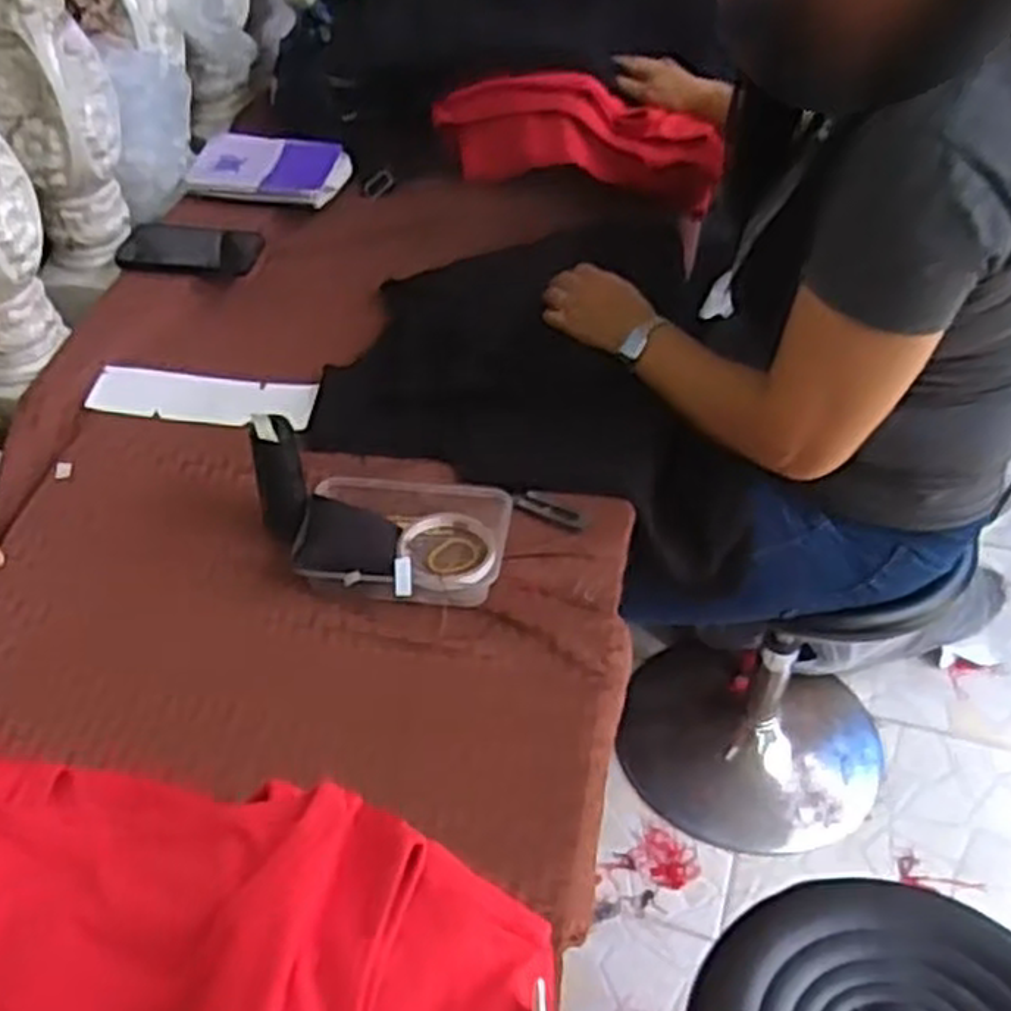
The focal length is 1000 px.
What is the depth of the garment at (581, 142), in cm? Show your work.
Endpoints: (432, 113), (723, 156)
Actual span ≈ 35.8 cm
Span in the image = √((723 − 432)² + (156 − 113)²) = 294 px
Distance from the camera = focal length × actual span / span in the image = 1000 × 35.8 / 294 = 121.8 cm
